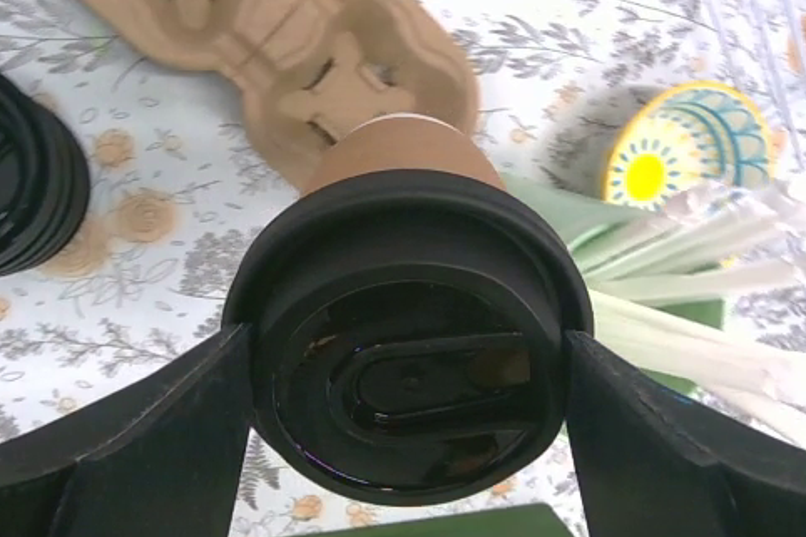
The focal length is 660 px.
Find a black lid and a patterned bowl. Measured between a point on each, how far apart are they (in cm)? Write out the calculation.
Black lid: pixel (410, 300), depth ≈ 13.7 cm
Patterned bowl: pixel (699, 132), depth ≈ 42.1 cm
Difference in the image plane ≈ 20.7 cm
Depth difference = 42.1 − 13.7 = 28.4 cm
Straight-line distance = √(difference in the image plane² + depth difference²) = √(20.7² + 28.4²) = 35.1 cm
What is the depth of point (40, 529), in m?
0.063
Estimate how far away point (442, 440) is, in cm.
15.5
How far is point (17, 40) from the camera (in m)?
0.318
